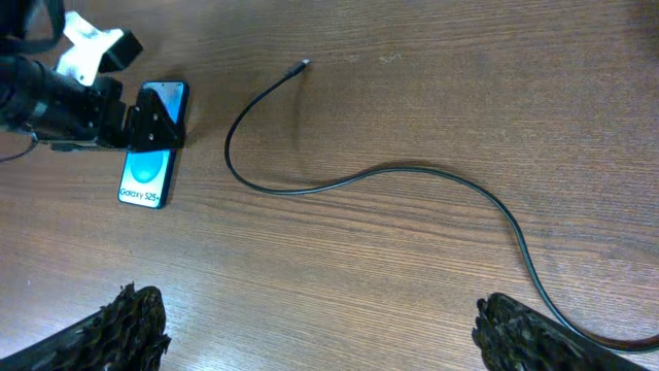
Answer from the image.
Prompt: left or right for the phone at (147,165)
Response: left

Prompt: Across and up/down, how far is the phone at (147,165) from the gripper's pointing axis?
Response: left by 8.8 inches and down by 3.1 inches

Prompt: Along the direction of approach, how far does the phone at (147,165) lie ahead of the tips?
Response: 12.2 inches

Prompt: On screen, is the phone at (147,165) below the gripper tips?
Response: no

